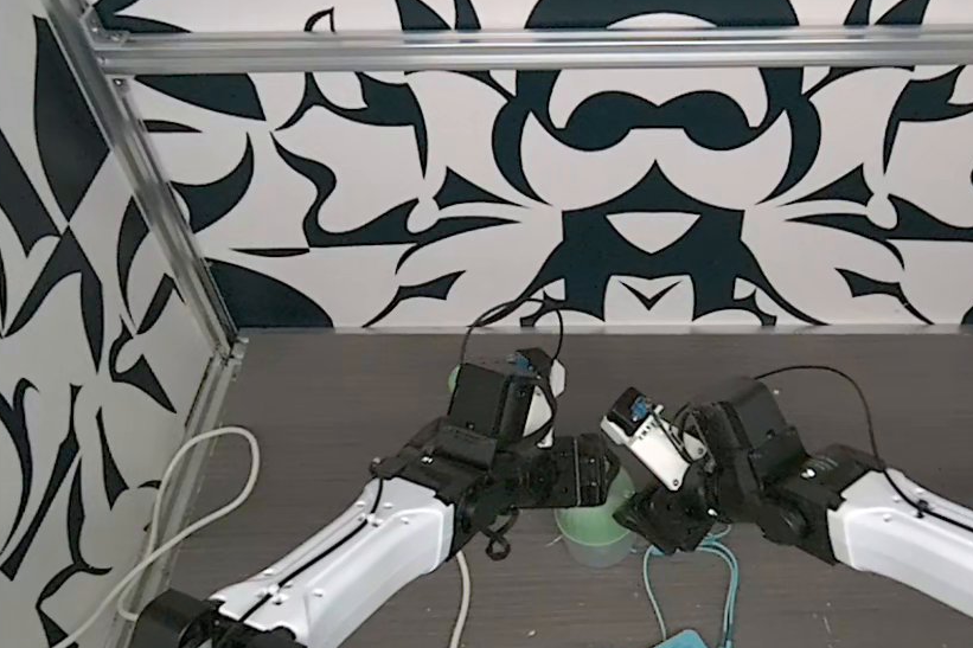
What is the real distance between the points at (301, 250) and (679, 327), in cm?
51.0
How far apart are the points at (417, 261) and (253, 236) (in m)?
0.205
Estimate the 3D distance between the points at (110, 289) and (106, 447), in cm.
17.6
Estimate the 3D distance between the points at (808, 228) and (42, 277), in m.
0.862
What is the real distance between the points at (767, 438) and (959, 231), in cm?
64.1
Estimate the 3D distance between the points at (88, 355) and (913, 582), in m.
0.868
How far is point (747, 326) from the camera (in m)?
1.256
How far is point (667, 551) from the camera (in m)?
0.816
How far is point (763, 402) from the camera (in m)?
0.693
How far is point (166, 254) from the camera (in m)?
1.116
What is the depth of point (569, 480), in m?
0.796
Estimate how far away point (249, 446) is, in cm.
105.9
